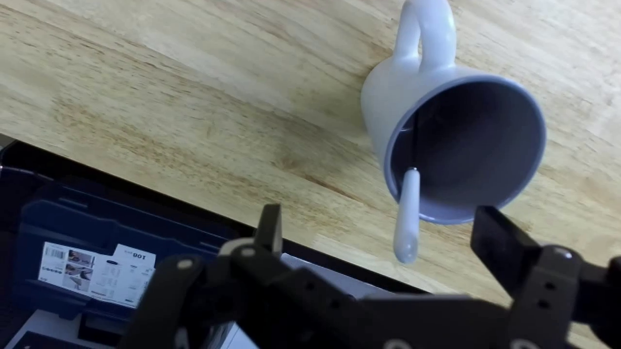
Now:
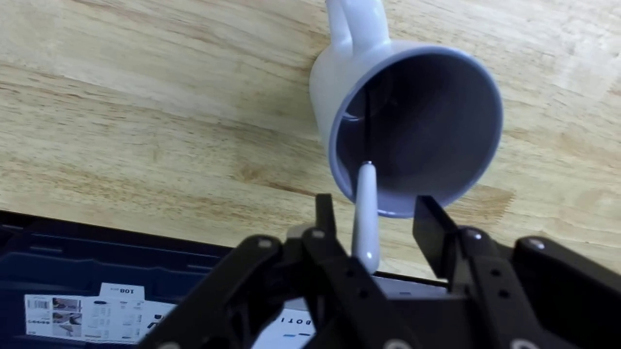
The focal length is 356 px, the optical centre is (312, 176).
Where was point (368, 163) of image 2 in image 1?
[414, 169]
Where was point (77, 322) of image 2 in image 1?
[87, 277]
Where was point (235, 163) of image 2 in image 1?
[278, 151]
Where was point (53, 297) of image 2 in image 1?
[70, 249]
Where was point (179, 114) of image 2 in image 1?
[239, 98]
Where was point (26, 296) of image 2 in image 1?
[46, 244]
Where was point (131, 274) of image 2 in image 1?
[146, 241]
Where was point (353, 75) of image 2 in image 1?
[420, 89]
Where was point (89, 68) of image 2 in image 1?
[169, 42]
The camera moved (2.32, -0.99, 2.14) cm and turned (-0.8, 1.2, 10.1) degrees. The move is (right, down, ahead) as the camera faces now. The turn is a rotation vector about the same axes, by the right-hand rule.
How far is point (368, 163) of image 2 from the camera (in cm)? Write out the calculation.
Match in image 1: (414, 169)
Lens distortion: small
With the camera's turn undone = (414, 169) rotated by (0.8, -1.2, -10.1) degrees = (403, 147)
Disparity in x = 403 − 368 = 35 px
Pixels from centre = 403 − 312 = 91 px
Depth = (focal length × move right − pixels from centre × move ahead) ÷ disparity = (356 × 2.32 − 91 × 2.14) ÷ 35 = (825.92 − 194.74) ÷ 35 = 631.18 ÷ 35 = 18.0 cm
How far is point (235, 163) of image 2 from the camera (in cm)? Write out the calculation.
Match in image 1: (278, 151)
Lens distortion: small
With the camera's turn undone = (278, 151) rotated by (0.8, -1.2, -10.1) degrees = (266, 153)
Disparity in x = 266 − 235 = 31 px
Pixels from centre = 266 − 312 = -46 px
Depth = (focal length × move right − pixels from centre × move ahead) ÷ disparity = (356 × 2.32 − (-46) × 2.14) ÷ 31 = (825.92 − (-98.44)) ÷ 31 = 924.36 ÷ 31 = 29.8 cm
